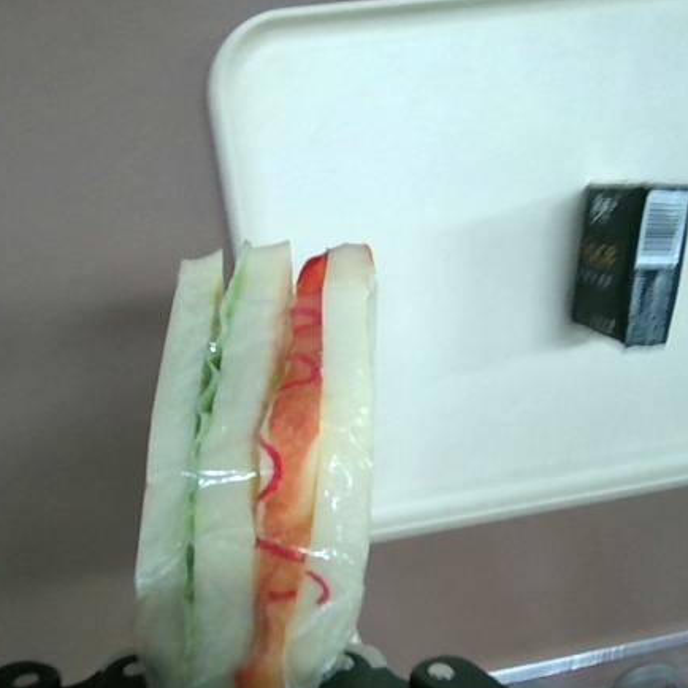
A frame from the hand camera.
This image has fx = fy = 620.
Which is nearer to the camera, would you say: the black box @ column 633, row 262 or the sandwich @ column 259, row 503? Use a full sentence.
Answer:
Looking at the black box @ column 633, row 262 and the sandwich @ column 259, row 503, the camera sits closer to the sandwich.
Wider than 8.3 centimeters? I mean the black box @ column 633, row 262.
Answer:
Nope
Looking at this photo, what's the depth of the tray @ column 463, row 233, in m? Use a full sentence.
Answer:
Looking through the camera, the tray @ column 463, row 233 is about 0.318 meters away.
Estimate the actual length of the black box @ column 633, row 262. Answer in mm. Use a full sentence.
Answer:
A ruler laid along the black box @ column 633, row 262 would read about 72 millimeters.
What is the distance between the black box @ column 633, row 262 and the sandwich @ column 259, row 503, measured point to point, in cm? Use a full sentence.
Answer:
The distance separating the black box @ column 633, row 262 and the sandwich @ column 259, row 503 is roughly 24.6 centimeters.
